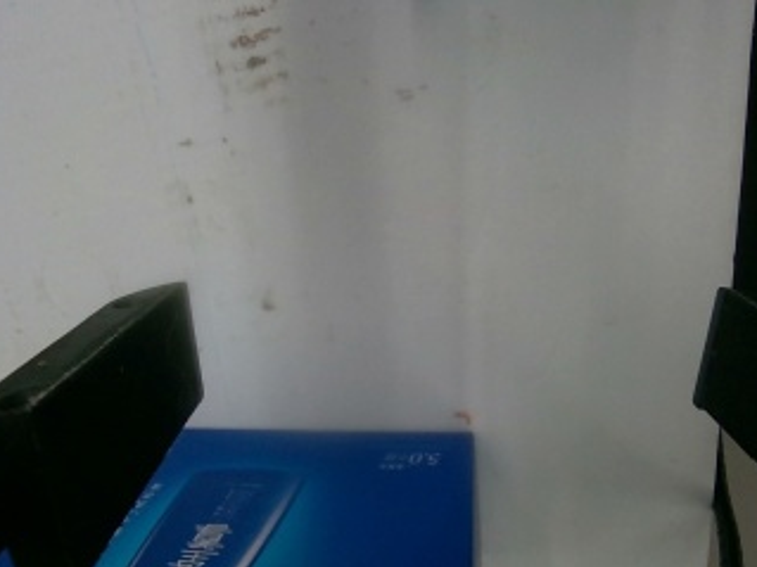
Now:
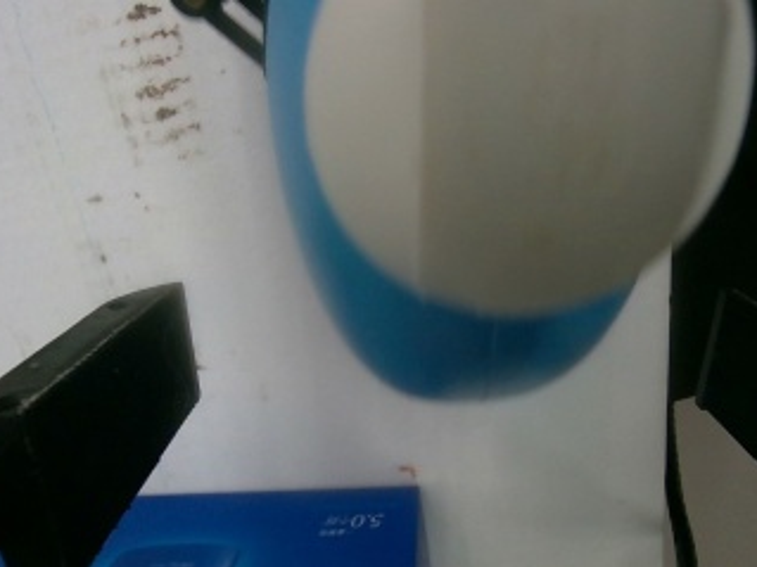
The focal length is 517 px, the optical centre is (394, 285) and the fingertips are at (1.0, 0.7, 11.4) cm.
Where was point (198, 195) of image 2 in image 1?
[280, 141]
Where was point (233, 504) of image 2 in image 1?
[294, 438]
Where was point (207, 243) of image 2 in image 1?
[286, 186]
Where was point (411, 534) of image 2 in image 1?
[466, 478]
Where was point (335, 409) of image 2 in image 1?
[397, 353]
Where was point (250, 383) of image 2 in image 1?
[318, 324]
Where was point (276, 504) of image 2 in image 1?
[335, 441]
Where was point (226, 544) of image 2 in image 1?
[292, 471]
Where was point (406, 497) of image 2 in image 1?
[462, 441]
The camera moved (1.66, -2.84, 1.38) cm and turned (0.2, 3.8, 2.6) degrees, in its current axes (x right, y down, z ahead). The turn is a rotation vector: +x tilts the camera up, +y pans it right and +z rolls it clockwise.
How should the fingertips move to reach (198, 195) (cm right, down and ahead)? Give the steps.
Match in image 1: (280, 141)
Lens distortion: small
Without the rotation = (280, 141) rotated by (-0.2, -3.8, -2.6) degrees = (237, 147)
Shift in y = 147 - 195 = -48 px
Pixels from centre = 147 - 285 = -138 px
Depth = (focal length · move down - pixels from centre · move ahead) / shift = (517 · (-2.84) - (-138) · 1.38) / (-48) = (-1468.28 - (-190.44)) / (-48) = -1277.84 / (-48) = 26.6 cm
Right of the camera = (x - centre x) · depth / focal length = (198 - 394) · 26.6 / 517 = -10.1 cm
Down from the camera = (y - centre y) · depth / focal length = (195 - 285) · 26.6 / 517 = -4.6 cm
From the fingertips = (right, down, depth) - fingertips = (-10.1, -4.6, 26.6) - (1.0, 0.7, 11.4) = (-11.1, -5.3, 15.2) cm
Between the fingers? no
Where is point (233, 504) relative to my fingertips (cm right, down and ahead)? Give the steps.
Match in image 1: (294, 438)
Lens distortion: small
Without the rotation = (294, 438) rotated by (-0.2, -3.8, -2.6) degrees = (265, 447)
Shift in y = 447 - 504 = -57 px
Pixels from centre = 447 - 285 = 162 px
Depth = (focal length · move down - pixels from centre · move ahead) / shift = (517 · (-2.84) - 162 · 1.38) / (-57) = (-1468.28 - 223.56) / (-57) = -1691.84 / (-57) = 29.7 cm
Right of the camera = (x - centre x) · depth / focal length = (233 - 394) · 29.7 / 517 = -9.2 cm
Down from the camera = (y - centre y) · depth / focal length = (504 - 285) · 29.7 / 517 = 12.6 cm
From the fingertips = (right, down, depth) - fingertips = (-9.2, 12.6, 29.7) - (1.0, 0.7, 11.4) = (-10.2, 11.9, 18.3) cm
Between the fingers? no
